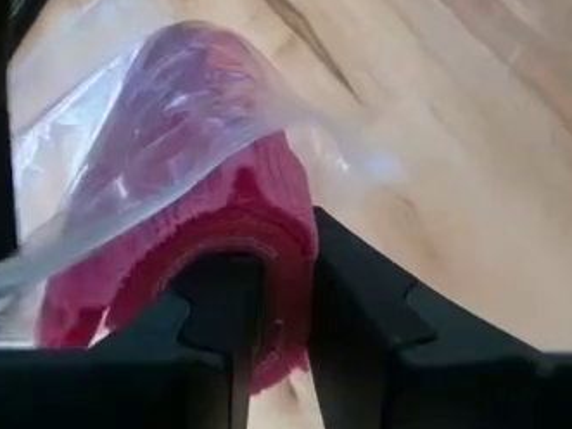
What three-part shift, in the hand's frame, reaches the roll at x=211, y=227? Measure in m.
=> The roll at x=211, y=227 is 0.013 m to the left, 0.011 m up and 0.017 m back.
